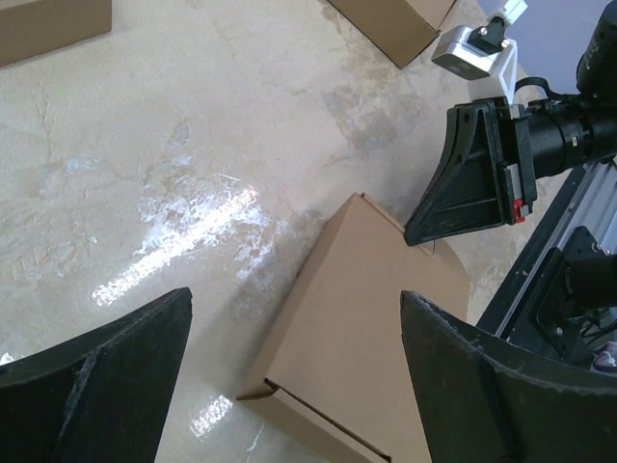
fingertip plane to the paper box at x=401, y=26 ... 369 millimetres
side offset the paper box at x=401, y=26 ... 108 millimetres right
